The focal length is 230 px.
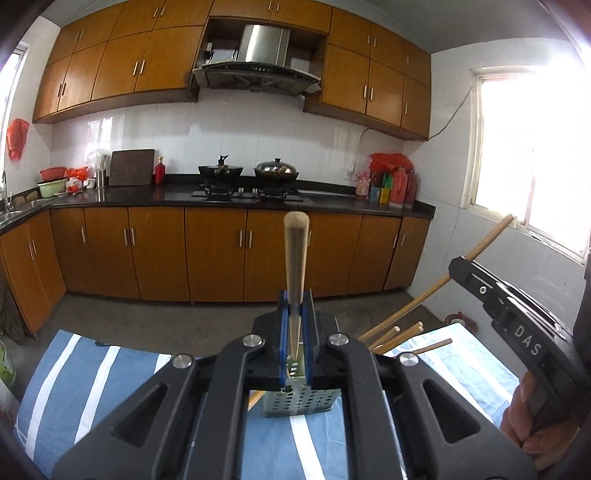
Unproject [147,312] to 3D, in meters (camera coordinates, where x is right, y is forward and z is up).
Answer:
(-1.022, 1.286, -0.497)

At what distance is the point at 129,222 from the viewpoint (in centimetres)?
112.2

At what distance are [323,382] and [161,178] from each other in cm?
187.8

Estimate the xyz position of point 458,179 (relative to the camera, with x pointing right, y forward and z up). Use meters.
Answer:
(1.333, 1.448, 0.500)

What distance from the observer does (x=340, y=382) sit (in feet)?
0.23

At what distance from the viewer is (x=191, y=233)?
1272 millimetres

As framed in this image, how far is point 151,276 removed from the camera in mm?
1284

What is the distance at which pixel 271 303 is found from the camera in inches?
65.18

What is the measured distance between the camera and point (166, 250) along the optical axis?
125.7cm

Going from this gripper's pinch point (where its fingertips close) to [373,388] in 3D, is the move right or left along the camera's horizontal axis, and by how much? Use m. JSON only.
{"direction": "right", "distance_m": 0.024}

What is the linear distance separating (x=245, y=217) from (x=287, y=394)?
3.761 ft

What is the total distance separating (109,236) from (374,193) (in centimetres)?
214.3

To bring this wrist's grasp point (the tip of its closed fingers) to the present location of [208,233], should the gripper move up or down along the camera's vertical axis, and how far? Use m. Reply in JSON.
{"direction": "up", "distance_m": 0.078}

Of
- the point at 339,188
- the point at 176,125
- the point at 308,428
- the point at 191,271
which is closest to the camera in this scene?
the point at 308,428

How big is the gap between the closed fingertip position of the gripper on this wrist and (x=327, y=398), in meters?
0.30

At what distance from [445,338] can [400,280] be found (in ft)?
4.76

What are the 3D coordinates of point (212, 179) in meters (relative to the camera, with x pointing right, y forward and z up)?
(-0.540, 1.398, 0.406)

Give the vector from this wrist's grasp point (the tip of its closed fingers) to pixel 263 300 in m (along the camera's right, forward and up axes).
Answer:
(-0.225, 1.455, -0.390)

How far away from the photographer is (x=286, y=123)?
1.72 m

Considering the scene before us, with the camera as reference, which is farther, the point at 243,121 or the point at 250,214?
the point at 243,121

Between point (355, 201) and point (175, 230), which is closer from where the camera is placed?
point (175, 230)

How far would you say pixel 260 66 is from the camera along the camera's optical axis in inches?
43.44

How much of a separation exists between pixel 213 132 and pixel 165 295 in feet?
4.23

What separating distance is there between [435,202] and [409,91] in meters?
1.03

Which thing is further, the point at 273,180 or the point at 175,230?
the point at 273,180

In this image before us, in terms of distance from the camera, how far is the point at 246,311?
153.2 centimetres

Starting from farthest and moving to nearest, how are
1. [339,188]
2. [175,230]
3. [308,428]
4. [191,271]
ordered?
[339,188] → [191,271] → [175,230] → [308,428]
